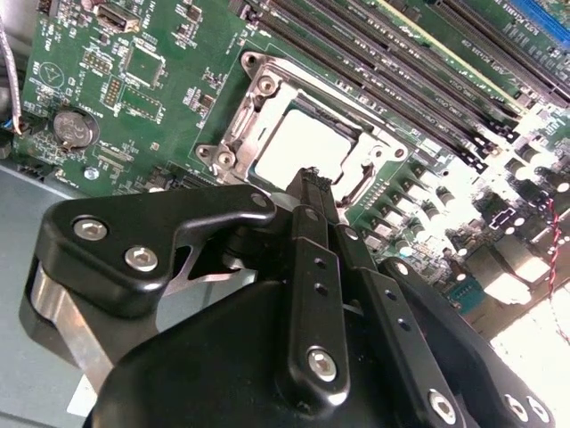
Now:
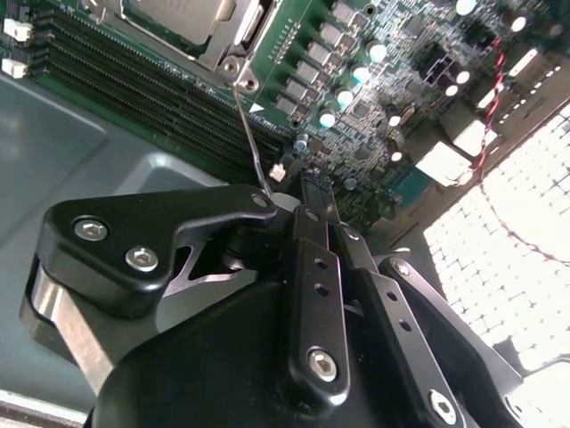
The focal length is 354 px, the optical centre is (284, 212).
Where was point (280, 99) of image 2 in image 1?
[367, 236]
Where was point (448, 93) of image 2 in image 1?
[507, 232]
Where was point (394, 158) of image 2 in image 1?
[459, 278]
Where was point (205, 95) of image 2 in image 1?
hidden
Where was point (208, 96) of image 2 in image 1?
hidden
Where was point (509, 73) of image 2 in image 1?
[557, 220]
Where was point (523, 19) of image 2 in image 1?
[566, 184]
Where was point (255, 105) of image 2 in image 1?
hidden
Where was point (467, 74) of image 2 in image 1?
[522, 219]
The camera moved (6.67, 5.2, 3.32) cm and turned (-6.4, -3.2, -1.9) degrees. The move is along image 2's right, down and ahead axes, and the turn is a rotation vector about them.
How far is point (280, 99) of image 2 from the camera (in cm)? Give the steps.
Match in image 1: (367, 236)
Lens distortion: small
With the camera's turn undone = (367, 236) rotated by (6.4, 3.2, 1.9) degrees = (388, 200)
Disparity in x = 388 − 280 = 108 px
Pixels from centre = 388 − 284 = 104 px
Depth = (focal length × move right − pixels from centre × move ahead) ÷ disparity = (354 × 6.67 − 104 × 3.32) ÷ 108 = (2361.18 − 345.28) ÷ 108 = 2015.9 ÷ 108 = 18.7 cm
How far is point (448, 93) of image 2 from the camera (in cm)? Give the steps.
Match in image 1: (507, 232)
Lens distortion: small
With the camera's turn undone = (507, 232) rotated by (6.4, 3.2, 1.9) degrees = (535, 200)
Disparity in y = 200 − 93 = 107 px
Pixels from centre = 200 − 212 = -12 px
Depth = (focal length × move down − pixels from centre × move ahead) ÷ disparity = (354 × 5.2 − (-12) × 3.32) ÷ 107 = (1840.8 − (-39.84)) ÷ 107 = 1880.64 ÷ 107 = 17.6 cm
